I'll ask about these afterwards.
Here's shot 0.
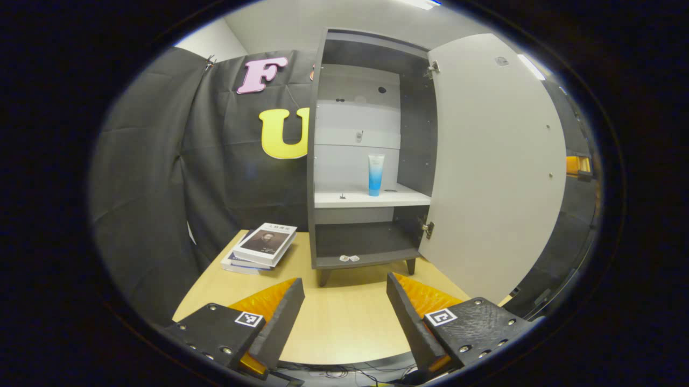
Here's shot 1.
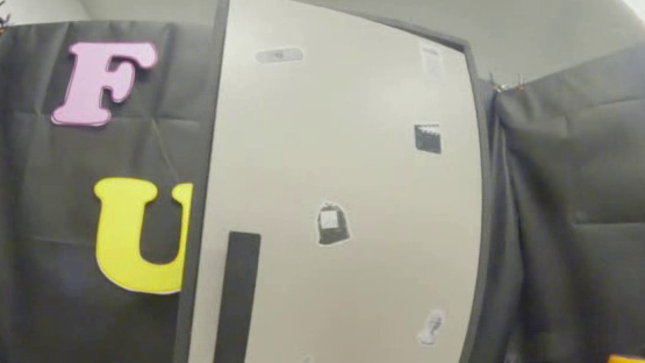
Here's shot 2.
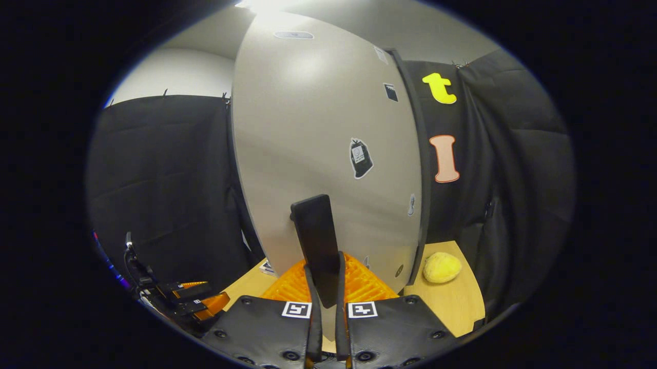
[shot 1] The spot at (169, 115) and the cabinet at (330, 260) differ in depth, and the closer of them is the cabinet at (330, 260).
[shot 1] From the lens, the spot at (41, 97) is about 34.3 in away.
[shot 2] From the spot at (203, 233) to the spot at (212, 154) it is 19.0 in.
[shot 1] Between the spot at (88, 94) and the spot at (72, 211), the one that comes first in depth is the spot at (72, 211).
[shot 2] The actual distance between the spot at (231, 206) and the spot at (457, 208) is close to 44.0 in.
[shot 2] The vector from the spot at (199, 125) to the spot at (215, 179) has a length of 14.5 in.
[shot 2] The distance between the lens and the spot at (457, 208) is 23.0 in.
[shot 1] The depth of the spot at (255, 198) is 16.6 in.
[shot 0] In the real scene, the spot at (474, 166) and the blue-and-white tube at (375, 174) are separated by 10.9 in, point to point.
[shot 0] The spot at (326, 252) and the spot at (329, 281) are 5.6 in apart.
